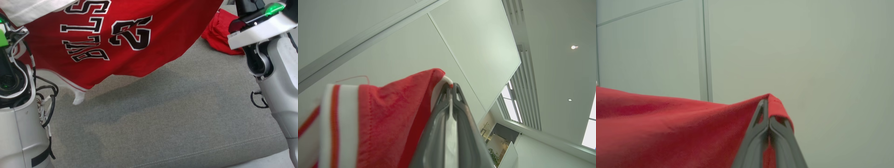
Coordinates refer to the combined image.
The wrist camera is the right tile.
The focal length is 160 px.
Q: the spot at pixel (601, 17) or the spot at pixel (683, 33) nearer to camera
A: The nearer one is the spot at pixel (683, 33).
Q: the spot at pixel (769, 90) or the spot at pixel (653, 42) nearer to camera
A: The nearer one is the spot at pixel (769, 90).
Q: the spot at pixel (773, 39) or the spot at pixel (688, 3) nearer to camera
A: The nearer one is the spot at pixel (773, 39).
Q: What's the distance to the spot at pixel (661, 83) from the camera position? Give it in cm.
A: Around 91.9 cm.
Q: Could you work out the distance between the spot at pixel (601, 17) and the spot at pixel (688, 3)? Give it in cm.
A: roughly 79.3 cm
